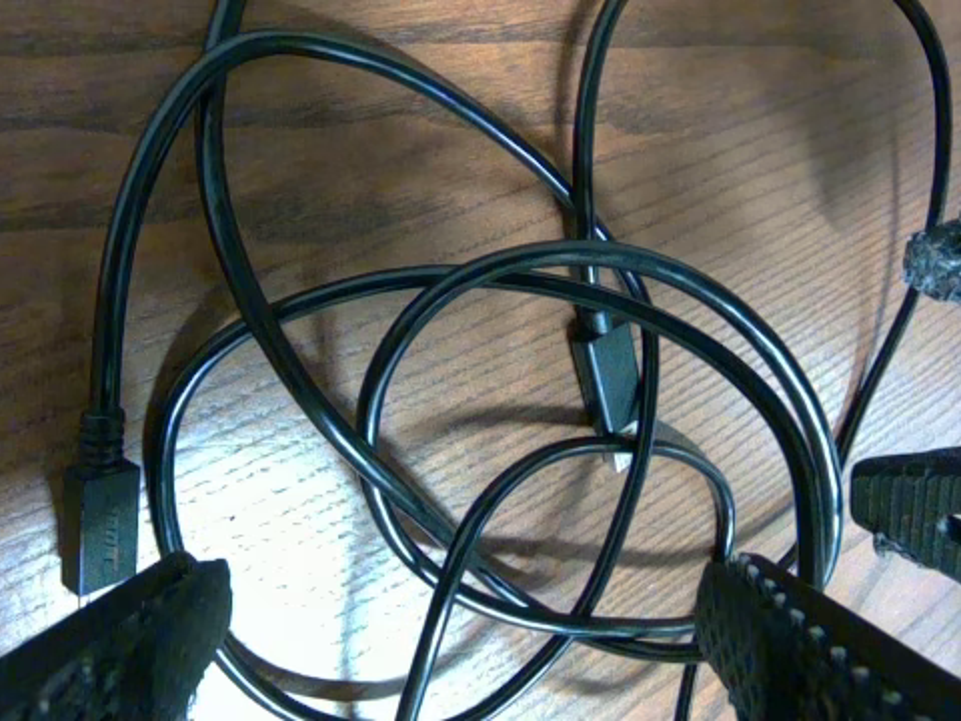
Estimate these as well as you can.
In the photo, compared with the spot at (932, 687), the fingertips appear higher.
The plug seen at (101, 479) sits 0.06 metres from the gripper's fingertips.
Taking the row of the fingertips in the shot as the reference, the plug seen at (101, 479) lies above it.
